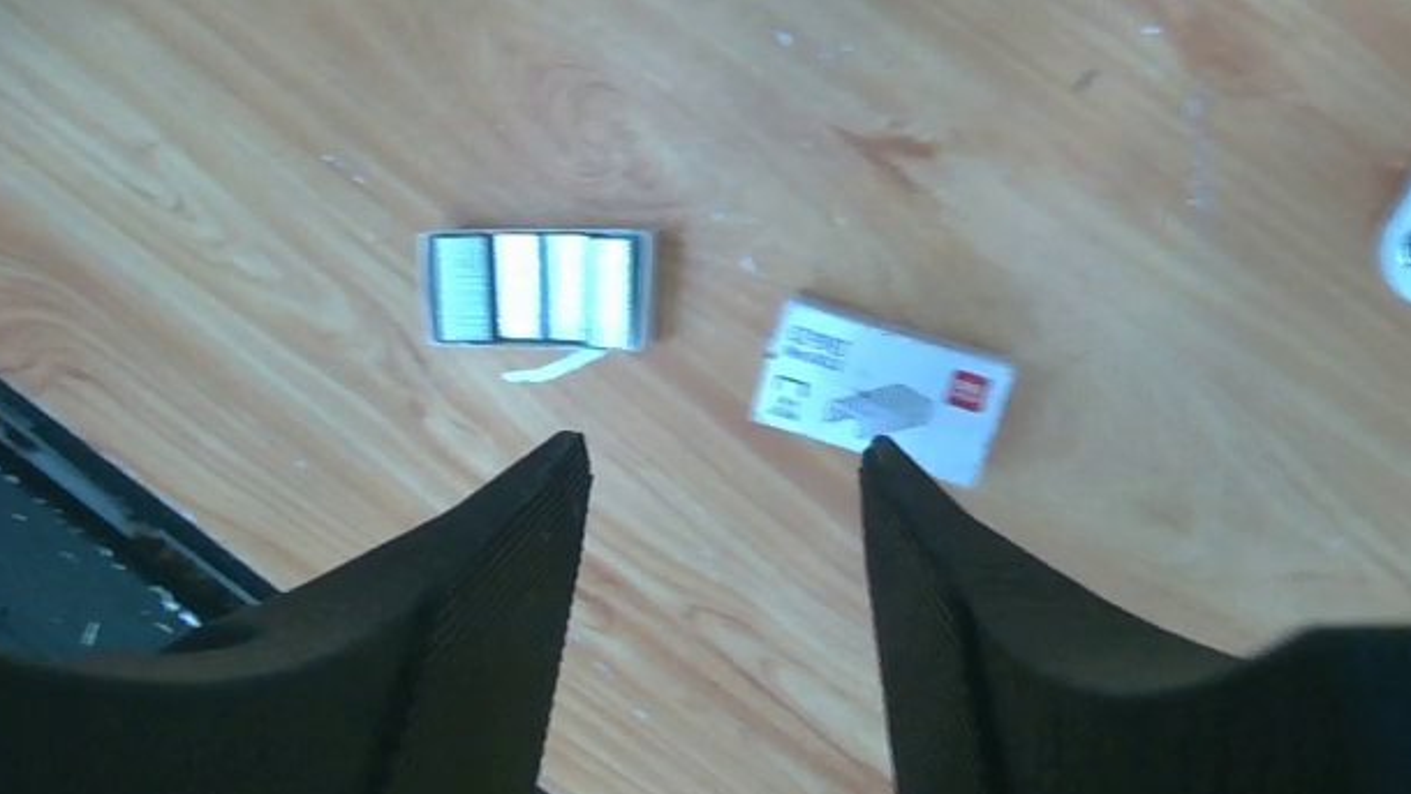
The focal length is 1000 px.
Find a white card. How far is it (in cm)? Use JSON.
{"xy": [884, 390], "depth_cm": 23.0}
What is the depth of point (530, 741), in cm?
11.4
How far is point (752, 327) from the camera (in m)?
0.25
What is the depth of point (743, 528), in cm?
26.0
